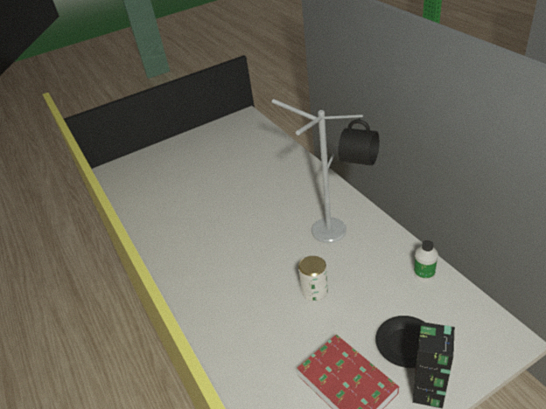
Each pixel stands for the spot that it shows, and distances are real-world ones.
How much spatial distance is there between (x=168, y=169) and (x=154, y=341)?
2.402 feet

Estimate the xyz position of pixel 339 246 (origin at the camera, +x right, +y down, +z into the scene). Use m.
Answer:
(0.200, 0.126, 1.523)

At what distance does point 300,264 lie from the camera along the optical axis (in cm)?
133.7

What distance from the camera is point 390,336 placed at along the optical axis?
1.258 m

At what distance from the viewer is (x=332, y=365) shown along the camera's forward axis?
3.882 ft

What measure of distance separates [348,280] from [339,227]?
203mm

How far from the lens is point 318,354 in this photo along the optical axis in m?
1.211

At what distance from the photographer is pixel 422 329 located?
3.362 ft

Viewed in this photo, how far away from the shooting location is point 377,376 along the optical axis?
3.768 feet

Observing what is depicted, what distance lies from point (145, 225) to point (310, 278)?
2.178 feet

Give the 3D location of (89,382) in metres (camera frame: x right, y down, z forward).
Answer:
(-0.723, 0.703, 2.004)

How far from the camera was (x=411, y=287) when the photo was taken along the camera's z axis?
4.499 feet

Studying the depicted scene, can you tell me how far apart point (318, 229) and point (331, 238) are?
55mm

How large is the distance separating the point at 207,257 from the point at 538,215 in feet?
3.260

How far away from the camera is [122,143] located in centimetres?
201.4

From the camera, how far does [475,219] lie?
1.713 meters

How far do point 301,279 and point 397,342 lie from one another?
29.2 centimetres

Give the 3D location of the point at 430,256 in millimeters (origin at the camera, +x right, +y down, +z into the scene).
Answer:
(419, 138, 1323)
